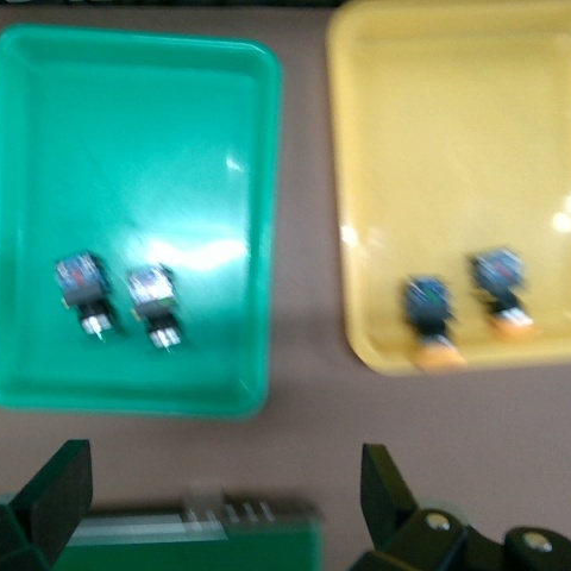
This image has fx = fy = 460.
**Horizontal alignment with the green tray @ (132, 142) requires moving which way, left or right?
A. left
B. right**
A

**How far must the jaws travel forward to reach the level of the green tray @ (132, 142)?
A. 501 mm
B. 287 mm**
B

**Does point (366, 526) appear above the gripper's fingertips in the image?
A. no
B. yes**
A

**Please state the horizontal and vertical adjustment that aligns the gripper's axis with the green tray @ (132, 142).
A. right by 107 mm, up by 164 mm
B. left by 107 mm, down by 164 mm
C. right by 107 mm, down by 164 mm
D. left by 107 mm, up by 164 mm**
D

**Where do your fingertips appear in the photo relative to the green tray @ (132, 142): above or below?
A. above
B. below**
B

